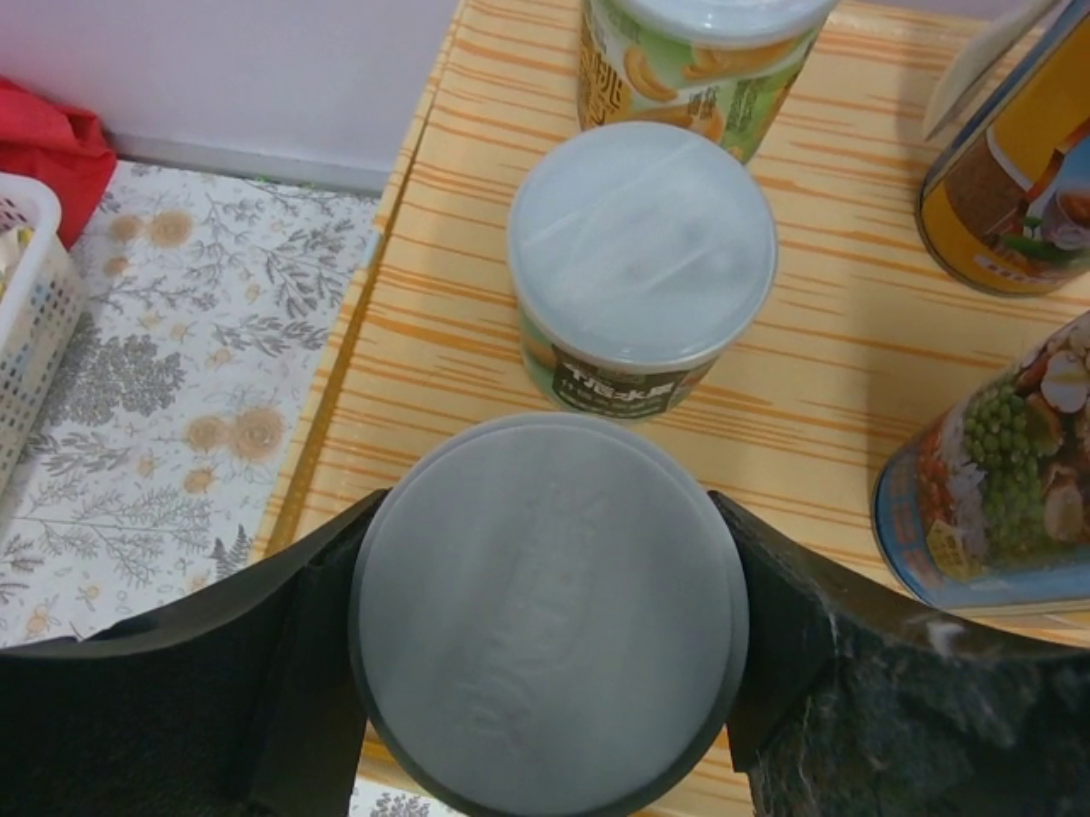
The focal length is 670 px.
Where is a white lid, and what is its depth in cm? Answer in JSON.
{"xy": [641, 234], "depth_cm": 16.6}
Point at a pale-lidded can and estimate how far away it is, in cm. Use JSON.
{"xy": [981, 502], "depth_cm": 15.8}
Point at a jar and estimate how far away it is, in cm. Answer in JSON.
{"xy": [705, 67], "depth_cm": 18.2}
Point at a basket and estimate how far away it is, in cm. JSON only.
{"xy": [43, 298], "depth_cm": 48.8}
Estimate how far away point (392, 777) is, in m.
0.181
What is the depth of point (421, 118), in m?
0.248
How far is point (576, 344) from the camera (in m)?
0.159
